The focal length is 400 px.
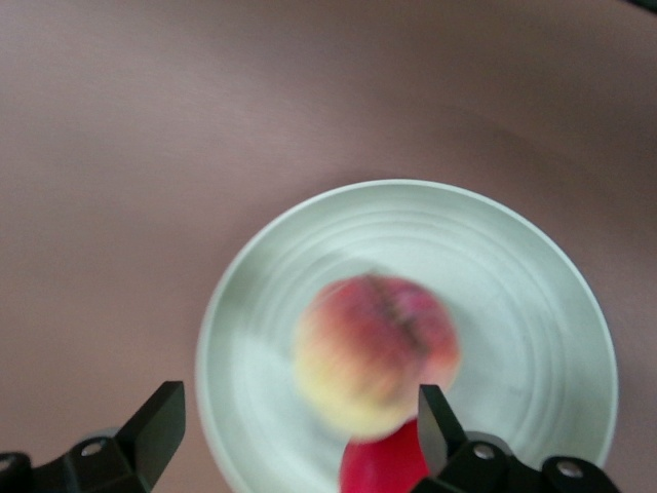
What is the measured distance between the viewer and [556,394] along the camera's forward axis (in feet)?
0.749

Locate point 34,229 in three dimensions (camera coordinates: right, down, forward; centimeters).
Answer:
(-20.6, -1.3, 27.4)

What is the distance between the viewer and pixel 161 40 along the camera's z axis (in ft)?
0.825

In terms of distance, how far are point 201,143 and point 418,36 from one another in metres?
0.147

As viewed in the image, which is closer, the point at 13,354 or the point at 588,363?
the point at 588,363

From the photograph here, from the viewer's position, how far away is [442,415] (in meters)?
0.123

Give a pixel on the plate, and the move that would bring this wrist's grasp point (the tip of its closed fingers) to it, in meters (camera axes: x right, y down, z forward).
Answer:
(534, 308), offset (0.129, -0.025, 0.065)

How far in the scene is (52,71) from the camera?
0.263 metres

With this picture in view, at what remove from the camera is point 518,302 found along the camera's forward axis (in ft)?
0.757

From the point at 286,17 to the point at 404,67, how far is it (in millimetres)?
78

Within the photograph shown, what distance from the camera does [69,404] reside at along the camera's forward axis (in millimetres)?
281

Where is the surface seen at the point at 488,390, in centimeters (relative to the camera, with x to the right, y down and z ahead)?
(9.5, 8.6, 23.8)

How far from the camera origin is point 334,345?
0.191 meters

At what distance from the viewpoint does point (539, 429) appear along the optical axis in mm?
232

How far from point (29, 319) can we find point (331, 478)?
0.777 ft

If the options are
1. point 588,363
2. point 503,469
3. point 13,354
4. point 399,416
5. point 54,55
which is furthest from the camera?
point 13,354

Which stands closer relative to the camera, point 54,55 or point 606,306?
point 606,306

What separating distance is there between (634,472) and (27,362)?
0.404 metres
